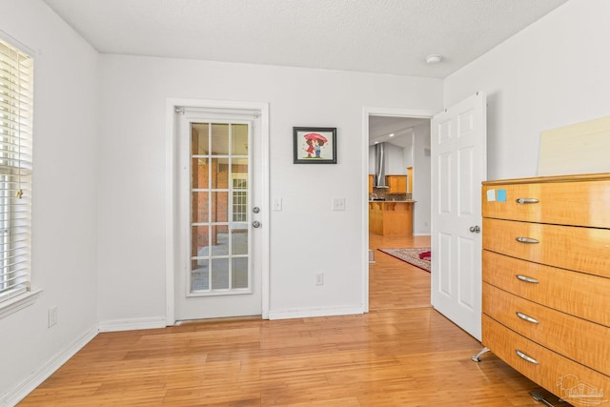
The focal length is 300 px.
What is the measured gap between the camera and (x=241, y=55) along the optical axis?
269 centimetres

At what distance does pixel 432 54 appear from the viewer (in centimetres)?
265

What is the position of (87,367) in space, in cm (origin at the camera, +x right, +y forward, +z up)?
(-150, 209, -113)

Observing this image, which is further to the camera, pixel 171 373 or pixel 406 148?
pixel 406 148

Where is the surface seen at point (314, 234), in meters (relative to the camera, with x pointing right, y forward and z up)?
(0.09, 2.97, -0.30)

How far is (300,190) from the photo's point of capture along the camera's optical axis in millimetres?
2941

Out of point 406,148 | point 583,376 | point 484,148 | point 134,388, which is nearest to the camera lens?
point 583,376

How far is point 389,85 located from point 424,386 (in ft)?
8.65

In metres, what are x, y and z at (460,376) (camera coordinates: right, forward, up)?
(1.02, 1.98, -1.12)

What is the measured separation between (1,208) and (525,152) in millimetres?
3453

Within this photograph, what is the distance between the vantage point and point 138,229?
270 centimetres

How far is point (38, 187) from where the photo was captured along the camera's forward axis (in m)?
1.92

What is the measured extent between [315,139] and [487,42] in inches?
63.1

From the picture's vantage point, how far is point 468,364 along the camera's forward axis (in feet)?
6.95

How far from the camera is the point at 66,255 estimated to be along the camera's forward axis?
2.21m

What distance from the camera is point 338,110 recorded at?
9.83 feet

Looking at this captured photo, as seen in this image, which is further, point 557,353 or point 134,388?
point 134,388

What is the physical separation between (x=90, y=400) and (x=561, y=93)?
3.46m

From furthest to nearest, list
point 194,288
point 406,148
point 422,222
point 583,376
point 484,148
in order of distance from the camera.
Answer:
point 406,148 → point 422,222 → point 194,288 → point 484,148 → point 583,376

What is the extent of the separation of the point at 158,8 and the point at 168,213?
1.58 metres

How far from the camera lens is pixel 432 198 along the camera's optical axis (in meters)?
3.14

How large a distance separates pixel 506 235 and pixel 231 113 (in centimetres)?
245

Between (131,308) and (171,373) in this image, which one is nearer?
(171,373)
